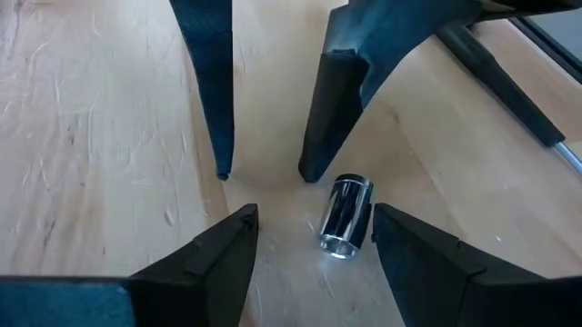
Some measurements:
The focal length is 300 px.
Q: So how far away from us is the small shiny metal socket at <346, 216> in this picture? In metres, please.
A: around 0.104 m
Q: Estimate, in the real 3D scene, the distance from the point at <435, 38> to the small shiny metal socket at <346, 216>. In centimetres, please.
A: around 15.3 cm
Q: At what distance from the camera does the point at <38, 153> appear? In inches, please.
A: around 4.6 in
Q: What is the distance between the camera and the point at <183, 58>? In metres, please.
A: around 0.154 m
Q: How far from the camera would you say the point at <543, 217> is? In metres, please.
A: around 0.129 m
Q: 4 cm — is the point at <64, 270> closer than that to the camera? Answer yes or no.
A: no
